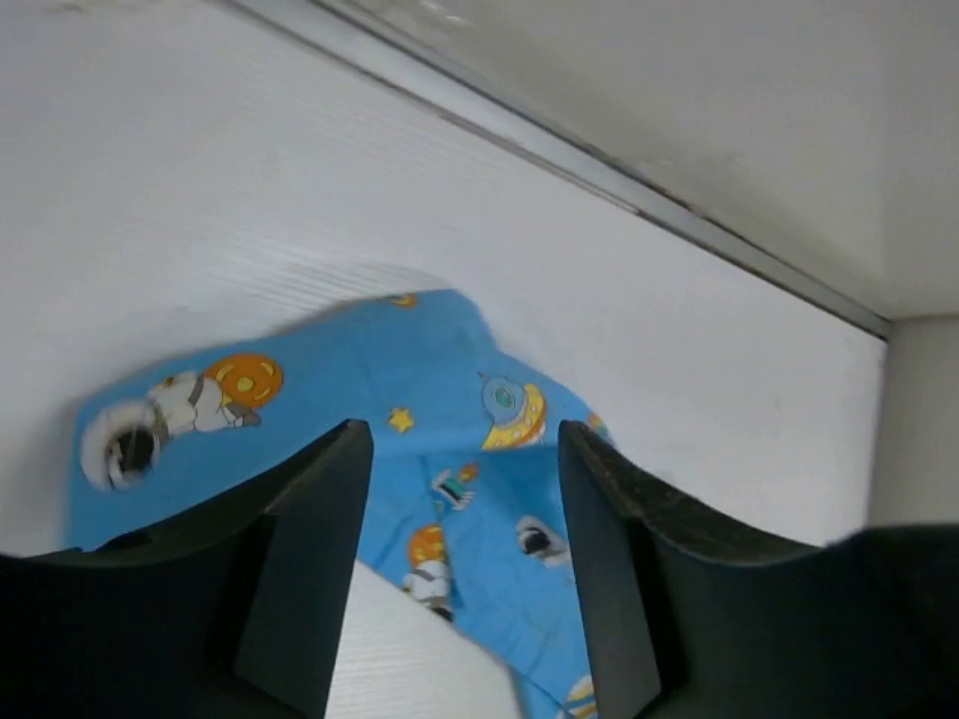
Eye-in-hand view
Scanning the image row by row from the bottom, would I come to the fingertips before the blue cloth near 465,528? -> No.
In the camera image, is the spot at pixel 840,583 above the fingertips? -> No.
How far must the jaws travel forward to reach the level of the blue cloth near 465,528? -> 75 mm.
